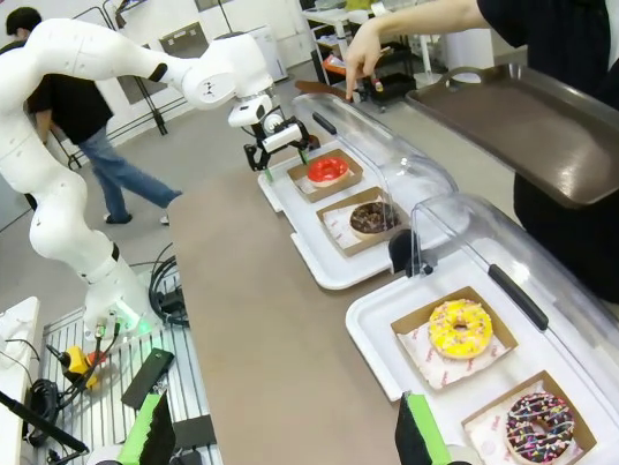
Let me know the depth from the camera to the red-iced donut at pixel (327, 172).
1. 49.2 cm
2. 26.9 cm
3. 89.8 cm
3
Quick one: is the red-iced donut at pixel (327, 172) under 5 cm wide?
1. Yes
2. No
2
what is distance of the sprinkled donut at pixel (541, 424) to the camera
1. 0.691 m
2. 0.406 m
2
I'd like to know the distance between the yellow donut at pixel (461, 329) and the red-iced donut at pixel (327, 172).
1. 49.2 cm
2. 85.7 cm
1
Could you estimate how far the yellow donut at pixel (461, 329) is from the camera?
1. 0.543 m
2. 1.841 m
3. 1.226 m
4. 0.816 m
1
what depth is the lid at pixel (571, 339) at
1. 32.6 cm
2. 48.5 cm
2
